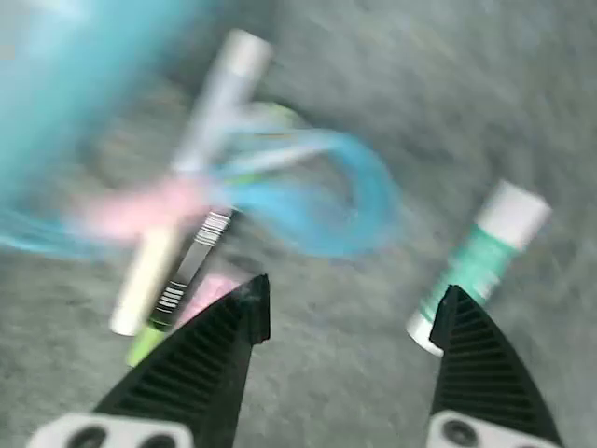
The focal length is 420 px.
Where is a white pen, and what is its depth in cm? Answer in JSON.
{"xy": [207, 129], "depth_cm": 17.4}
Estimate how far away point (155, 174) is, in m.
0.18
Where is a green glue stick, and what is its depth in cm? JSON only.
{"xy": [480, 267], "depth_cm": 17.9}
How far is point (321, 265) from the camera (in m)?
0.20
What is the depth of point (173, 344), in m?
0.10
